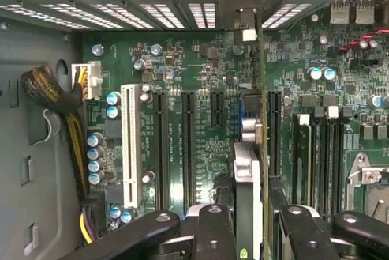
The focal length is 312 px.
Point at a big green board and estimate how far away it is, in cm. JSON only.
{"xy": [206, 52], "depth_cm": 22.4}
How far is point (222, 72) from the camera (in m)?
0.225
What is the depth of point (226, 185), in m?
0.139
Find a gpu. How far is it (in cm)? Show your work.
Position in the image: (249, 189)
Edge pixels: (235, 206), (262, 205)
Span in pixels = √((262 − 235)² + (206 − 205)²) = 27 px
Physical span ≈ 1.1 cm
Distance from the camera = focal length × physical span ÷ span in pixels = 312 × 1.1 ÷ 27 = 12.7 cm
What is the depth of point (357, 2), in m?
0.210
